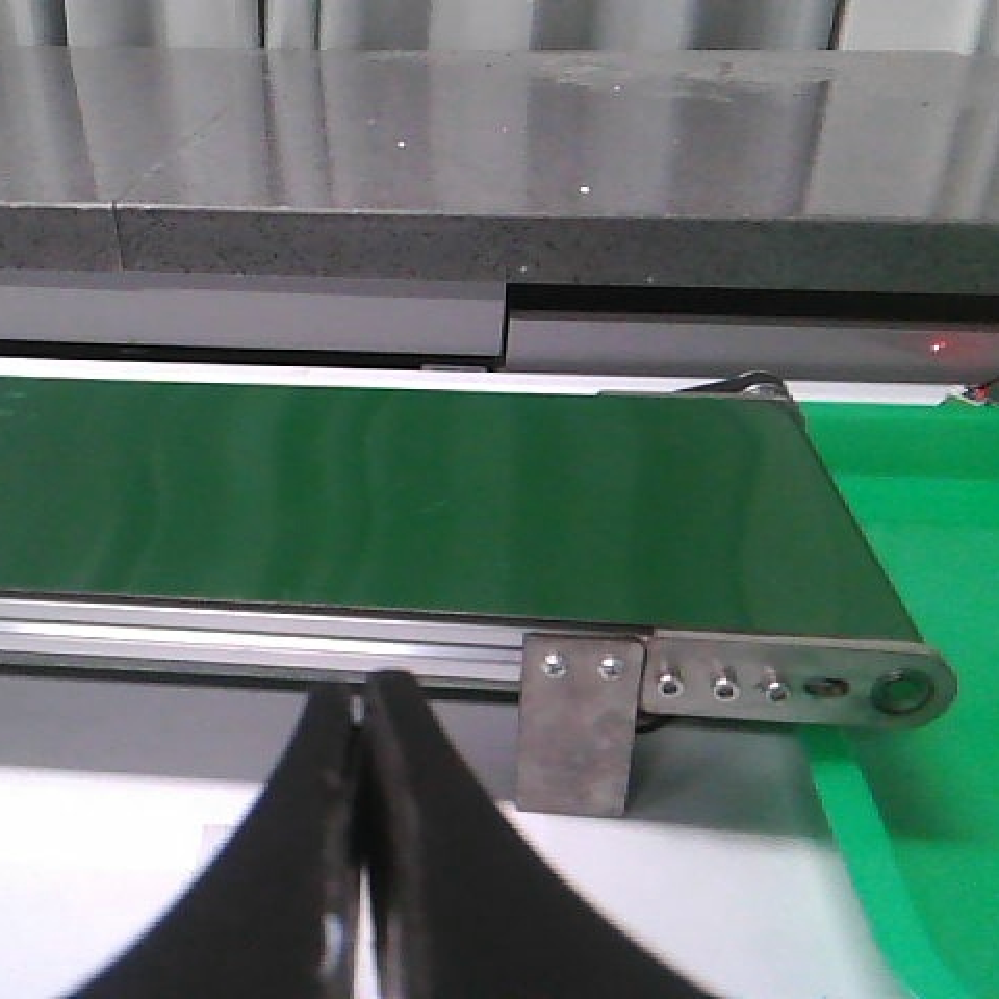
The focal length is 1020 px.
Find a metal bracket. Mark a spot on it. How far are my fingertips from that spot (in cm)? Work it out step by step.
Where the fingertips would meet: pixel (373, 754), depth ≈ 11.7 cm
Metal bracket: pixel (579, 716), depth ≈ 29.7 cm
Ahead = object depth - fingertip depth = 29.7 - 11.7 = 18.0 cm
Right of the fingertips ≈ 6.1 cm
Down from the fingertips ≈ 3.8 cm
Straight-line distance = √(ahead² + right² + down²) = √(18.0² + 6.1² + 3.8²) = 19.4 cm
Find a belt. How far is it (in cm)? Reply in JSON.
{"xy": [217, 498], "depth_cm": 35.2}
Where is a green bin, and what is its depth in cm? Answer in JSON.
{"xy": [925, 831], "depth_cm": 30.4}
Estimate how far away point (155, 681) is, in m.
0.354
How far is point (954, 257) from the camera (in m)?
0.535
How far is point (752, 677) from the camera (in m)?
0.280
